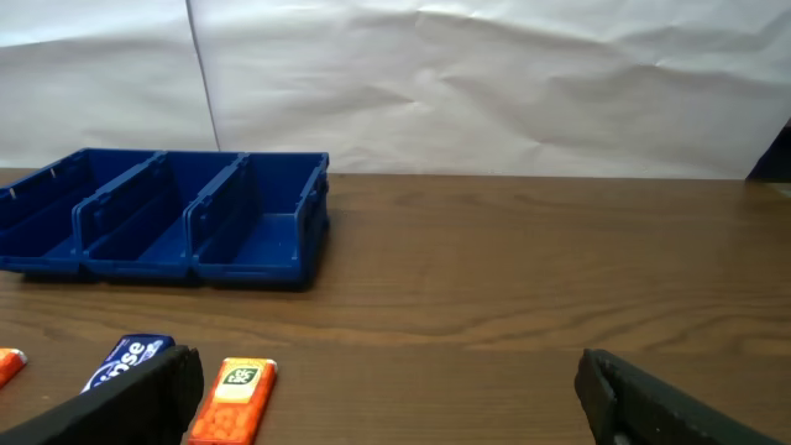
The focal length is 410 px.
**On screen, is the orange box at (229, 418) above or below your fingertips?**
Below

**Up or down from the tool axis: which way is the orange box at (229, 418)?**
down

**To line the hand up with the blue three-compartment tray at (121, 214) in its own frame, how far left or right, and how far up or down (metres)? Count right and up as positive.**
(-0.275, -0.105)

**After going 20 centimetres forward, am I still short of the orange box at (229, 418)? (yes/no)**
No

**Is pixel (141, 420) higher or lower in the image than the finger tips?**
Lower

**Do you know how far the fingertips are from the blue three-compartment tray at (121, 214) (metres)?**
0.405

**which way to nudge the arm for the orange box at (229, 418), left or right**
left

